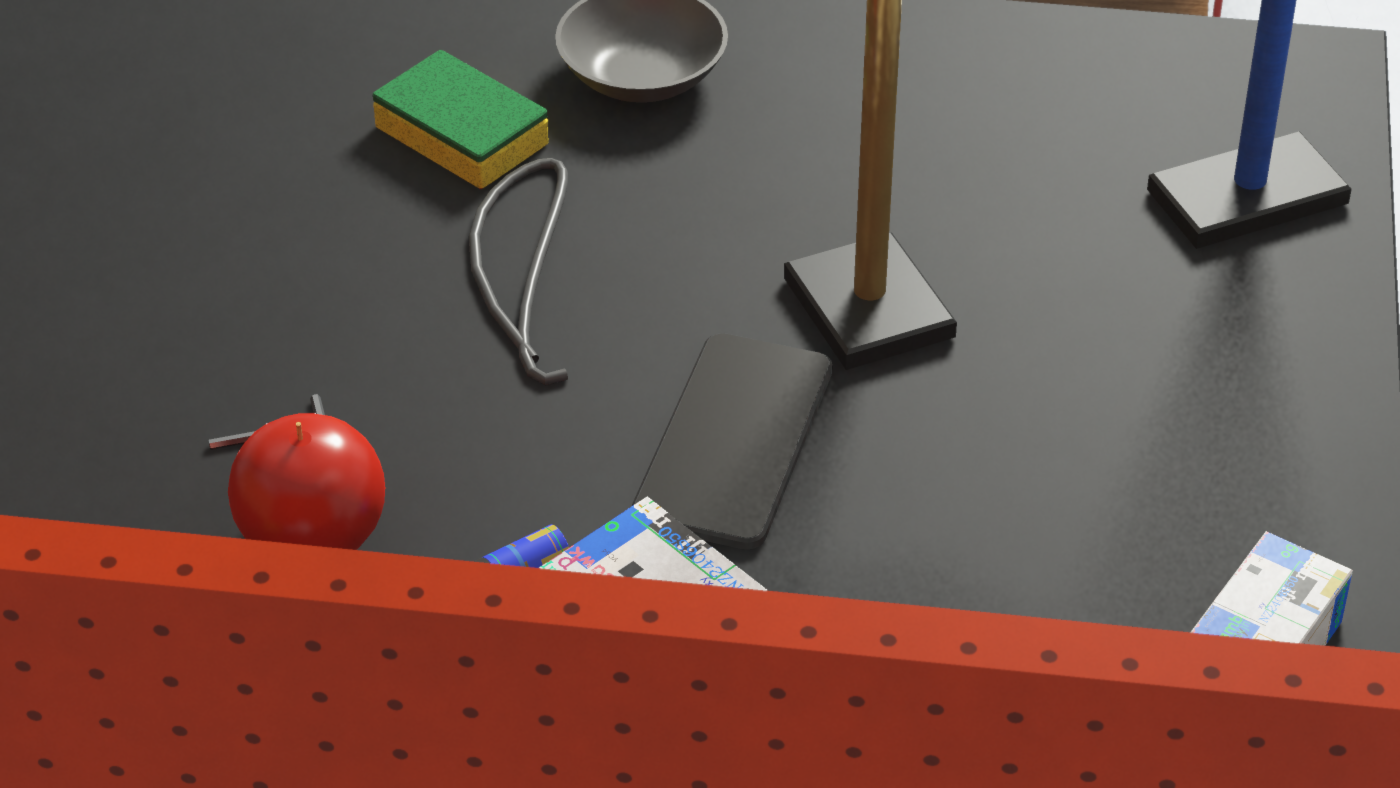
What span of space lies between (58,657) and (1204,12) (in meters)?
2.56

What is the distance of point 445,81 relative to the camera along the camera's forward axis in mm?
1780

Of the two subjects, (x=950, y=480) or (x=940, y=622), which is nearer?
(x=940, y=622)

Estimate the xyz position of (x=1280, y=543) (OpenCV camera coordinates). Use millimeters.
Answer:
(284, 73, 1493)

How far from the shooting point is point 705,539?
5.071 feet

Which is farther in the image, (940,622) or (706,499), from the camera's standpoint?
(706,499)

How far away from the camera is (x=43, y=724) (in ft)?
2.92

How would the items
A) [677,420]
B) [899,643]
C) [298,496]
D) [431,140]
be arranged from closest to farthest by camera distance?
1. [899,643]
2. [298,496]
3. [677,420]
4. [431,140]

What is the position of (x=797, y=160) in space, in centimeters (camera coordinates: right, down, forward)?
(5.6, -13.5, 176.8)

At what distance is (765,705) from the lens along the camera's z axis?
84.0 cm

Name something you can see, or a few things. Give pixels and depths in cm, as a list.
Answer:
- phone (736,438): 159.0 cm
- bowl (641,46): 184.0 cm

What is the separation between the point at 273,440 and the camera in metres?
1.50

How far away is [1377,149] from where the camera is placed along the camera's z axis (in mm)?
1775

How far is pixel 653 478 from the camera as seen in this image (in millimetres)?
1569

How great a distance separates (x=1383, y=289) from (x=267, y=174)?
634 mm

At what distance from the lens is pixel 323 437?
4.930ft

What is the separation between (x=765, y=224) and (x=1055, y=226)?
164 mm

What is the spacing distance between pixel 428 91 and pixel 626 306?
19.8 centimetres
